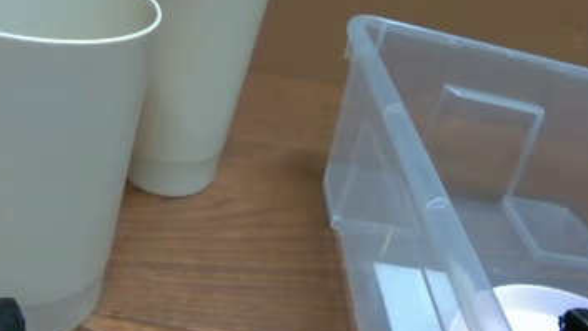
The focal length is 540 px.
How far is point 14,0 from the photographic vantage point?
0.771ft

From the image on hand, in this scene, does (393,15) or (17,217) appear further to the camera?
(393,15)

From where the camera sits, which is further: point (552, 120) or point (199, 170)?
point (552, 120)

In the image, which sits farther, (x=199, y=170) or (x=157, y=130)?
(x=199, y=170)

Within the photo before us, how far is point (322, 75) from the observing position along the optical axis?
0.63 meters

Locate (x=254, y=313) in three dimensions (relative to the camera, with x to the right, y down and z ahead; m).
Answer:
(-0.023, 0.086, 0.320)

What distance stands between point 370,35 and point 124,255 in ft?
0.73

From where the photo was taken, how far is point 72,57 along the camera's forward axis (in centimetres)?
18.3

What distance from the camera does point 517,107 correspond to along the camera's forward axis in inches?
17.26

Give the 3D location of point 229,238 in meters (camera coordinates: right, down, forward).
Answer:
(-0.044, 0.049, 0.367)

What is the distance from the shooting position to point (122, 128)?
0.729 ft

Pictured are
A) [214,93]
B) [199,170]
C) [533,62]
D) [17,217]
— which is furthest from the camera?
[533,62]

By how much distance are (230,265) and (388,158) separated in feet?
0.43

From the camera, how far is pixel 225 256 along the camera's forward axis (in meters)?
0.35

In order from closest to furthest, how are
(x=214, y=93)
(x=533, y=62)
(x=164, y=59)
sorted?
(x=164, y=59)
(x=214, y=93)
(x=533, y=62)

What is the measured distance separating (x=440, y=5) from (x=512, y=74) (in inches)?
7.48

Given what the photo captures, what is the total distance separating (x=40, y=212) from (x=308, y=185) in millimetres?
250

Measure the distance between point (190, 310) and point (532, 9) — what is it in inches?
19.64

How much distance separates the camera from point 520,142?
45.7 centimetres

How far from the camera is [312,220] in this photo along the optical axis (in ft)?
1.33

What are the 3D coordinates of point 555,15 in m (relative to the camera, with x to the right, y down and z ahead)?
(0.294, -0.168, 0.595)

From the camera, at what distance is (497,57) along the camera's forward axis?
1.371 ft

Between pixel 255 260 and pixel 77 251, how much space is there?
133mm
